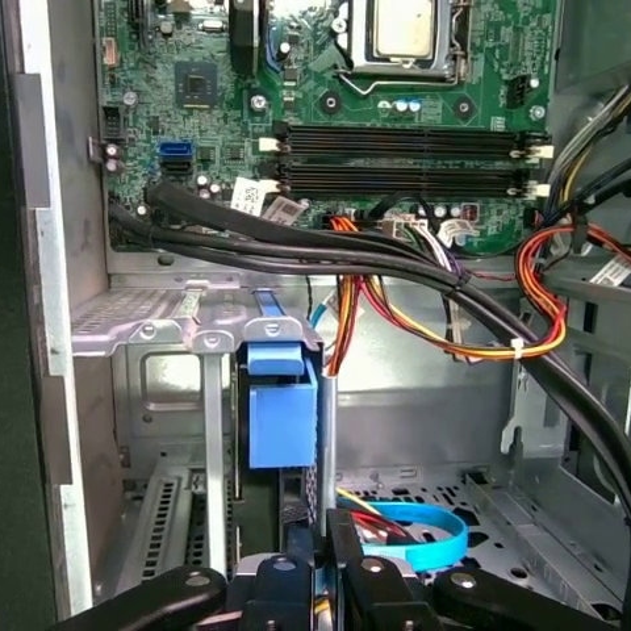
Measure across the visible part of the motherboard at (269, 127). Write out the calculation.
Real size ~ 24.7 cm
Edge pixels: (103, 127), (544, 127)
Size in the image = 544 - 103 = 441 px
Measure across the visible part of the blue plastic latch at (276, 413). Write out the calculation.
Real size ~ 2.1 cm
Edge pixels: (250, 413), (316, 413)
Size in the image = 316 - 250 = 66 px
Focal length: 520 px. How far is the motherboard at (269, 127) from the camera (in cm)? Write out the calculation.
Depth = focal length * real size / size in the image = 520 * 24.7 / 441 = 29.1 cm
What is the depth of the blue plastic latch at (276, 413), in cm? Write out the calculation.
Depth = focal length * real size / size in the image = 520 * 2.1 / 66 = 16.5 cm
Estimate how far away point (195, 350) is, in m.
0.15
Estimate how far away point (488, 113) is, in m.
0.29
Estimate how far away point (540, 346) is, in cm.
23.0
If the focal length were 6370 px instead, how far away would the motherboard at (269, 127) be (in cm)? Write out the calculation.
Depth = focal length * real size / size in the image = 6370 * 24.7 / 441 = 356.8 cm
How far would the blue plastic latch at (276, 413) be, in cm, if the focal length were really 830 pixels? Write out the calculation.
Depth = focal length * real size / size in the image = 830 * 2.1 / 66 = 26.4 cm
